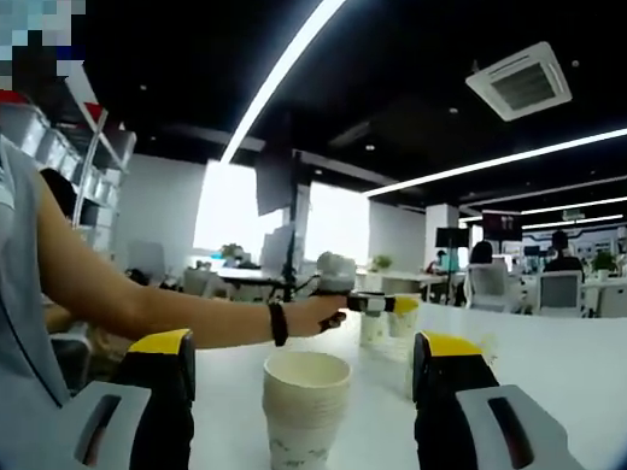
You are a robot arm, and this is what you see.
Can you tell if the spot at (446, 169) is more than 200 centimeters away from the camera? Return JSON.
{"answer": true}
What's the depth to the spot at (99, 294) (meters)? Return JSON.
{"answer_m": 0.271}
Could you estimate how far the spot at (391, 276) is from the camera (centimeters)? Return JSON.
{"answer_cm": 408.0}
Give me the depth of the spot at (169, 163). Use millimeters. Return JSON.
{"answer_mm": 4536}
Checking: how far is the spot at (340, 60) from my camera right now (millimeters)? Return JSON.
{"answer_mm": 2099}
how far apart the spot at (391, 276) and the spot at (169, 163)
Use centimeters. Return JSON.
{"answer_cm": 480.3}
